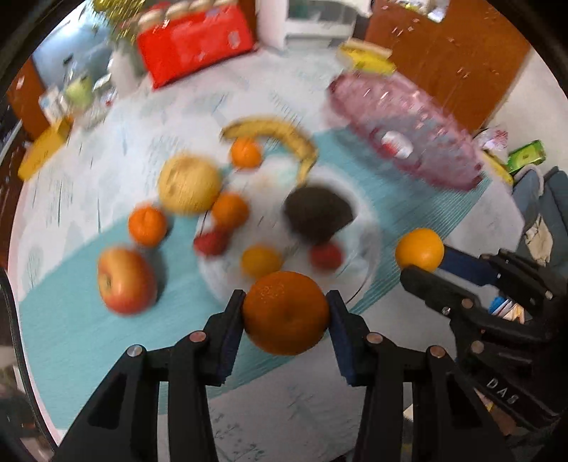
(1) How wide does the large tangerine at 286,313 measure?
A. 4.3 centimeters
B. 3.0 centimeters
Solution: A. 4.3 centimeters
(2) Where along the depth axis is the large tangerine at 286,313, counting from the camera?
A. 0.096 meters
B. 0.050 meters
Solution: A. 0.096 meters
